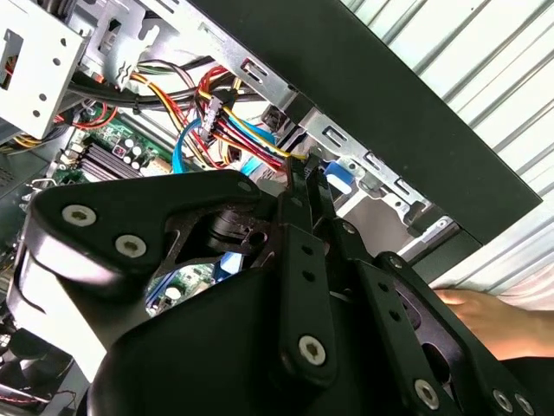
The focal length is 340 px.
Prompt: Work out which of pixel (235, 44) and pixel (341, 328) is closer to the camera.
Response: Pixel (341, 328)

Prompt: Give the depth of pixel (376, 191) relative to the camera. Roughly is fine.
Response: About 19 centimetres

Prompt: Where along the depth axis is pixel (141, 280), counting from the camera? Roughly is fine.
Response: About 7 centimetres

